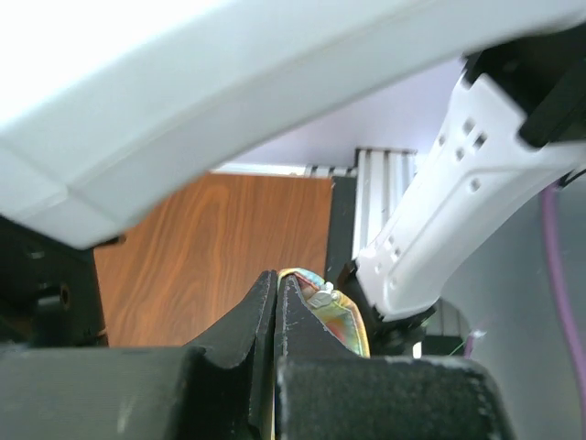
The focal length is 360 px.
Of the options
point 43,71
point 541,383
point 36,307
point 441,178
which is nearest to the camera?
point 43,71

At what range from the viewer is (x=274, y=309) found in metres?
0.104

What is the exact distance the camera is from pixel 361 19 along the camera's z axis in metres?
0.085

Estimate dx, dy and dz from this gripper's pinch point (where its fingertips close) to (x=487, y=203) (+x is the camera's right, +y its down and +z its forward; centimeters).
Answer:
(10.9, -3.5, 4.0)

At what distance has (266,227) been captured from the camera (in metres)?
0.537

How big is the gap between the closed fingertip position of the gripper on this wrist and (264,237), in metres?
0.383

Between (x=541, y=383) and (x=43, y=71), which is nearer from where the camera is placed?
(x=43, y=71)

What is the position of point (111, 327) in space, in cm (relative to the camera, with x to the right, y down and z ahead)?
(-25.0, 13.9, 47.1)

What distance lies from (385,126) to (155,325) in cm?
43.8

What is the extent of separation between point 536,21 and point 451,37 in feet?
0.103

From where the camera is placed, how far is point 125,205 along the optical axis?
4.08 inches

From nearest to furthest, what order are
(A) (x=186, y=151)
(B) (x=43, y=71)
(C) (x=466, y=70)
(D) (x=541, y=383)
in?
(B) (x=43, y=71) → (A) (x=186, y=151) → (C) (x=466, y=70) → (D) (x=541, y=383)

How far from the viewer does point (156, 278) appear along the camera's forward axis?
50.5 cm

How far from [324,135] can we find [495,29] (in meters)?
0.488

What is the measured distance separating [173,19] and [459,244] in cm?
20.5

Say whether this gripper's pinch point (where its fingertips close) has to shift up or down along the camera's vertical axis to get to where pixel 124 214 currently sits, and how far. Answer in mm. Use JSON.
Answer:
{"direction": "up", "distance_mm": 27}

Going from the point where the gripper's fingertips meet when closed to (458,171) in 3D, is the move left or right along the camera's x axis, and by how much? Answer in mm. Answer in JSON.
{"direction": "right", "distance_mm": 94}

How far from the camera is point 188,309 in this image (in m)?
0.476

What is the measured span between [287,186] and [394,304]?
334mm

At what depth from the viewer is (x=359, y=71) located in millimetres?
99

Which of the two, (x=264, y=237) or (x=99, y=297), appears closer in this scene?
(x=99, y=297)

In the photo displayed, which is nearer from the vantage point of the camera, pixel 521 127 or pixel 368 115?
pixel 521 127

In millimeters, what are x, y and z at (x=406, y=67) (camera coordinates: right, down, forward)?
(32, -46, 104)

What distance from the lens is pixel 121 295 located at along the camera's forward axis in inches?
19.49

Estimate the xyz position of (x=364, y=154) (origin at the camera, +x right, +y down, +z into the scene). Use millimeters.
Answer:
(110, -115, 597)

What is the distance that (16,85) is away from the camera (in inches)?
2.92

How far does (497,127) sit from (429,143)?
0.424 metres
